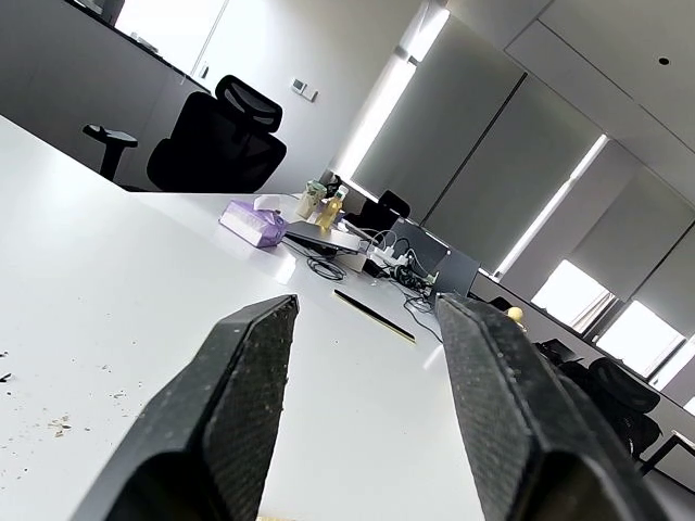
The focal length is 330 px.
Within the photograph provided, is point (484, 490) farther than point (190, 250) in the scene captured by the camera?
No

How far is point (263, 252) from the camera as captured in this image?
67.8 cm

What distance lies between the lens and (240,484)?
63 mm

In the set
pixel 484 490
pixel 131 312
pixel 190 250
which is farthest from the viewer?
pixel 190 250

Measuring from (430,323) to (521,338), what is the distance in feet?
3.103

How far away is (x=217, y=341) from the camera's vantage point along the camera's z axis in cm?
6.9

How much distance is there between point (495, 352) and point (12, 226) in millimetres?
438

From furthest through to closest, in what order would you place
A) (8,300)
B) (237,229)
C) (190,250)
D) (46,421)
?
(237,229) > (190,250) > (8,300) > (46,421)

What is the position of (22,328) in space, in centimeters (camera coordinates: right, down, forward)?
(-23.6, 3.2, 22.8)

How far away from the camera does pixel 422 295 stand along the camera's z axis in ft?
4.279

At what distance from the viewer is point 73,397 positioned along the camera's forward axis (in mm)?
209

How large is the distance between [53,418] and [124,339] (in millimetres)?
90

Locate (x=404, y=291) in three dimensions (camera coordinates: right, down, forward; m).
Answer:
(0.163, 0.034, 1.190)

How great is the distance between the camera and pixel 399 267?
1257 millimetres

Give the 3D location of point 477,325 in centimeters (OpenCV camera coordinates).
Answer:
(2.6, 0.9, 7.2)

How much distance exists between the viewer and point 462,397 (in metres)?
0.080

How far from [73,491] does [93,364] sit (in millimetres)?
97

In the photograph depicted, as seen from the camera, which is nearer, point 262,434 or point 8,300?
point 262,434

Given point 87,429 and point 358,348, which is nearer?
point 87,429

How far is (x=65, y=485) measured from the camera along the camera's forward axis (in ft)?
0.549

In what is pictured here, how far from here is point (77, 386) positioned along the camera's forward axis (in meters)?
0.217

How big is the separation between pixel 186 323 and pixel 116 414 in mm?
129

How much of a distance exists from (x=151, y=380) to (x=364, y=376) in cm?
27.3
